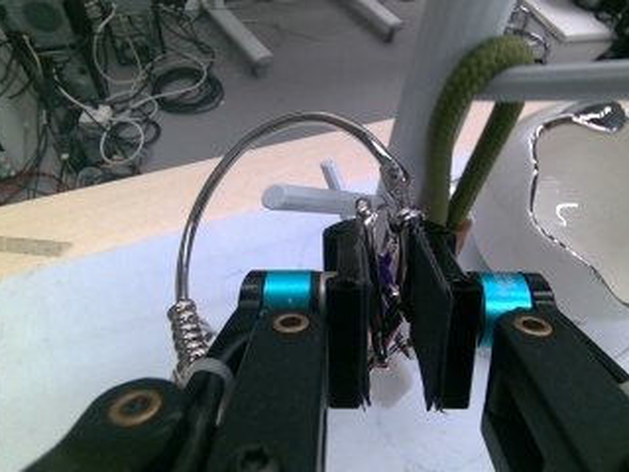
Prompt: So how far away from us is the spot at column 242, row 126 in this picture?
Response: about 133.5 centimetres

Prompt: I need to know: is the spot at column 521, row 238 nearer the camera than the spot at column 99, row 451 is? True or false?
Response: false

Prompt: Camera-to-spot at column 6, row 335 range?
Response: about 25.7 centimetres

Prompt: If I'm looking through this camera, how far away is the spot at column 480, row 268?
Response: about 28.3 centimetres

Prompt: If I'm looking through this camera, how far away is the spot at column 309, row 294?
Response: about 8.5 centimetres

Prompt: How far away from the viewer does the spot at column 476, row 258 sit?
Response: about 28.8 centimetres

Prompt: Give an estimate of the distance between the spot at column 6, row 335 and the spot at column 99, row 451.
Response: about 25.9 centimetres

